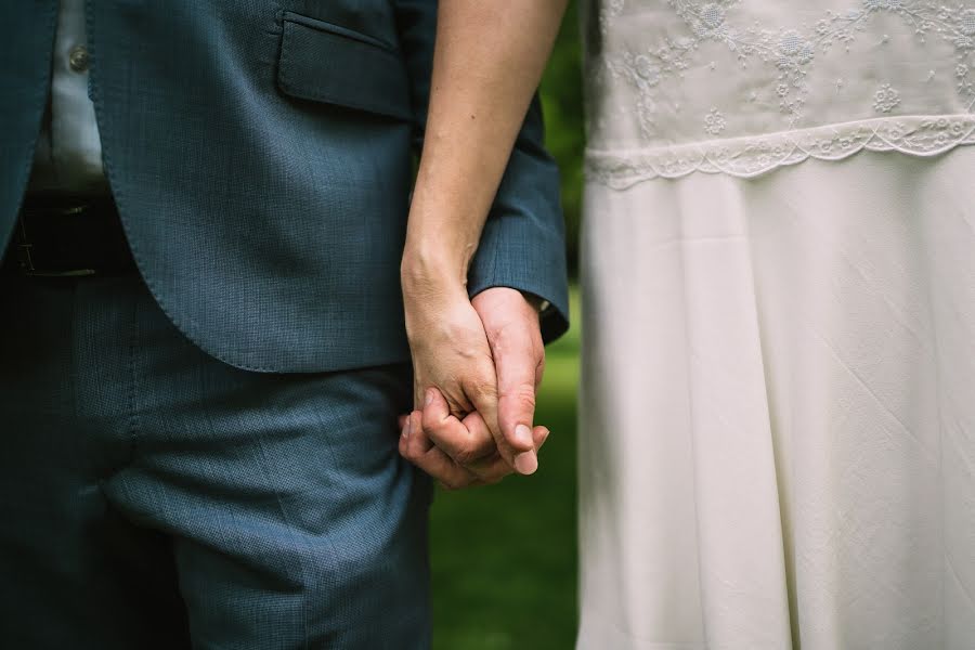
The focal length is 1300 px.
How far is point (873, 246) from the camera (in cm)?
109.0
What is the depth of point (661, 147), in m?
1.175
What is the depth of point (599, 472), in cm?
126.1
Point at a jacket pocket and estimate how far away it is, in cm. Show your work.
Location: (341, 67)
Opposite edges: (281, 42), (408, 95)
Apparent size = √((408 − 281)² + (95 − 42)²) = 138 px
True size ≈ 12.0 cm
Distance from the camera = focal length × true size / apparent size = 1300 × 12.0 / 138 = 113.0 cm
